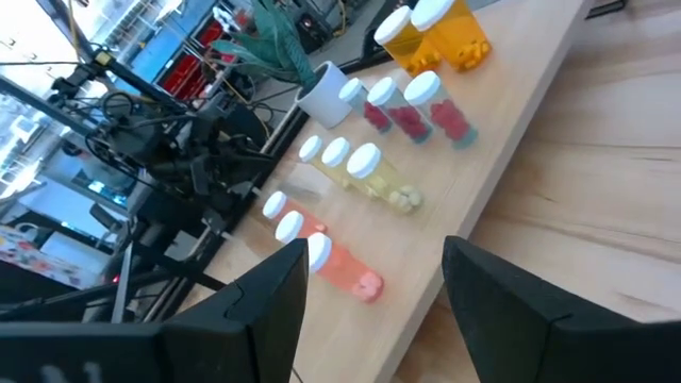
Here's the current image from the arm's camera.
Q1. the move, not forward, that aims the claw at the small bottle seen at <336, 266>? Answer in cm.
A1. Left: 1.5 cm / down: 7.1 cm.

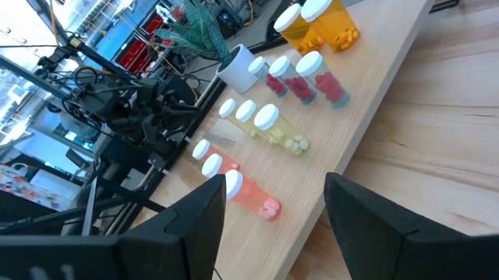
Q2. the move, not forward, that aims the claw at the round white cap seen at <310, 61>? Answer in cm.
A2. Right: 4.7 cm / up: 4.3 cm.

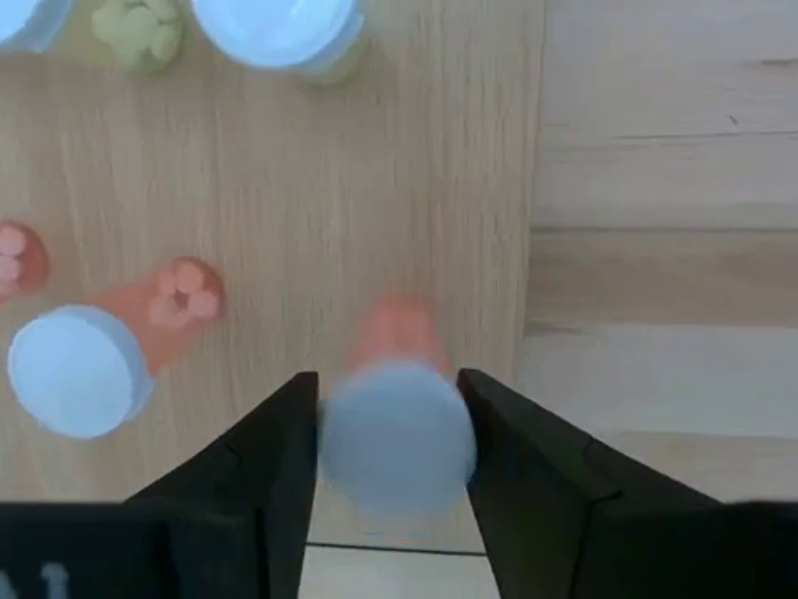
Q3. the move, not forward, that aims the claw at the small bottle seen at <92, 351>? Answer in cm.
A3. Left: 5.5 cm / up: 1.3 cm.

